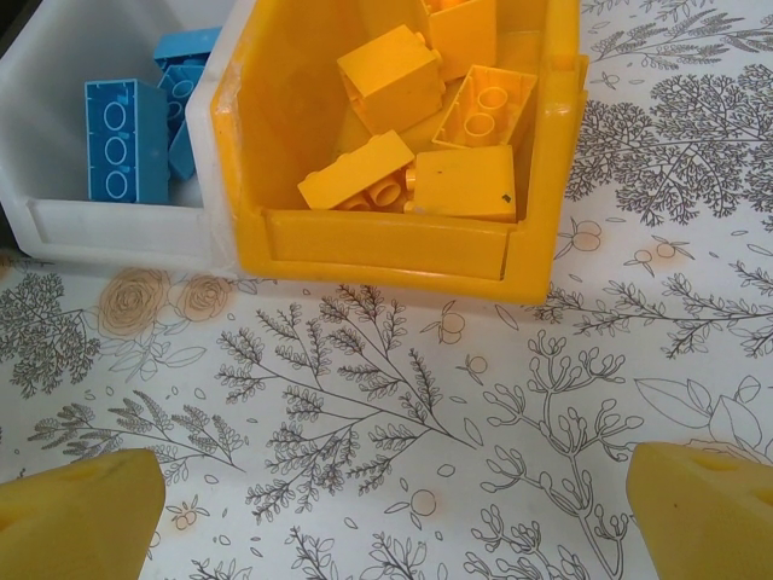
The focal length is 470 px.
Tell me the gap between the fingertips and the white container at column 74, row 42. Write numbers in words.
ten inches
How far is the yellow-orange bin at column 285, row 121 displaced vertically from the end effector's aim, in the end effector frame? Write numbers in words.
up by two inches
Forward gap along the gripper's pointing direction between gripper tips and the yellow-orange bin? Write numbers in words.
five inches
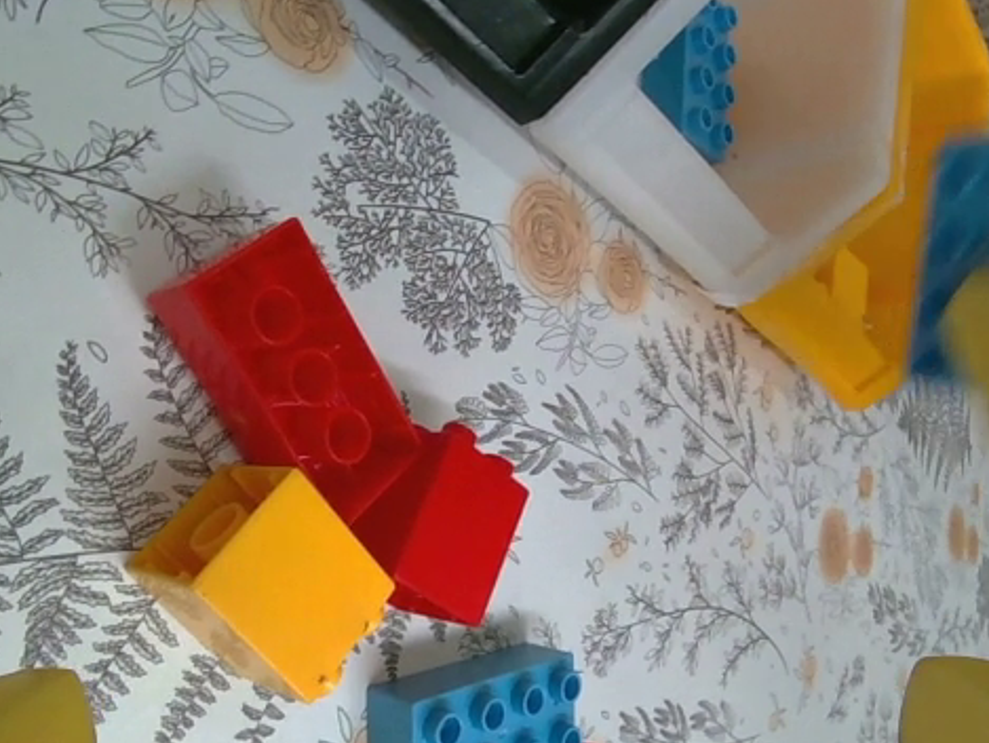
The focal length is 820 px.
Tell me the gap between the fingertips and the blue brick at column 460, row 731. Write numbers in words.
five inches
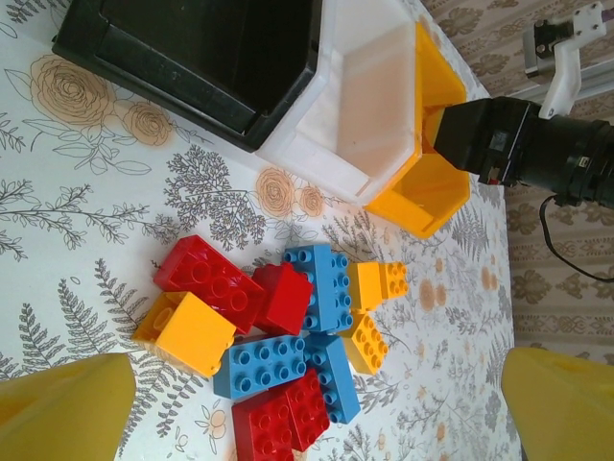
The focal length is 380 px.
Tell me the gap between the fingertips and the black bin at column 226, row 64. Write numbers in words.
ten inches
